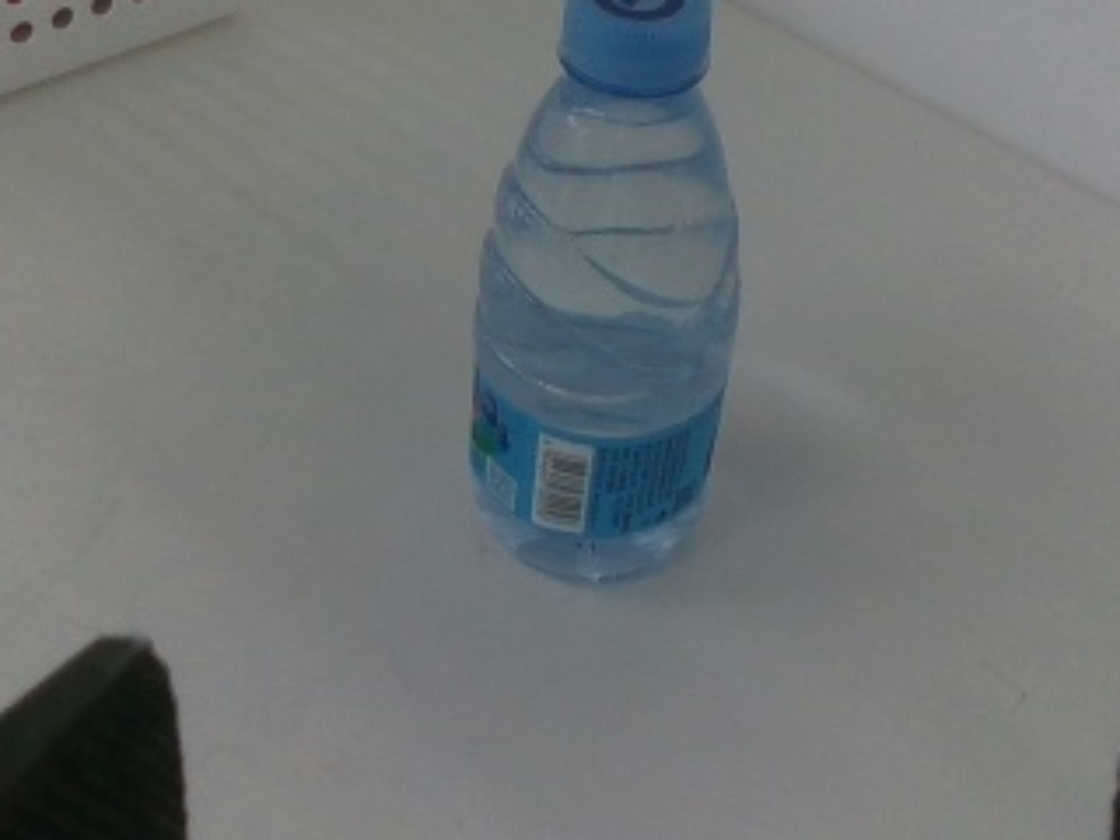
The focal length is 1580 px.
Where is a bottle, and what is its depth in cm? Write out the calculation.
Position in the image: (610, 250)
Endpoints: (481, 258), (735, 285)
Apparent span = sqrt((735 - 481)^2 + (285 - 258)^2) = 255 px
Actual span: about 6.0 cm
Distance from the camera = focal length * actual span / apparent span = 1580 * 6.0 / 255 = 37.2 cm
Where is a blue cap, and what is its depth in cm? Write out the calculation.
Position in the image: (638, 8)
Endpoints: (565, 29), (708, 29)
Apparent span = 708 - 565 = 143 px
Actual span: about 3.0 cm
Distance from the camera = focal length * actual span / apparent span = 1580 * 3.0 / 143 = 33.1 cm
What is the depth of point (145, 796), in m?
0.108
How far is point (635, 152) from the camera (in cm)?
34.3
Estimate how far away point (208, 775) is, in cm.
37.2
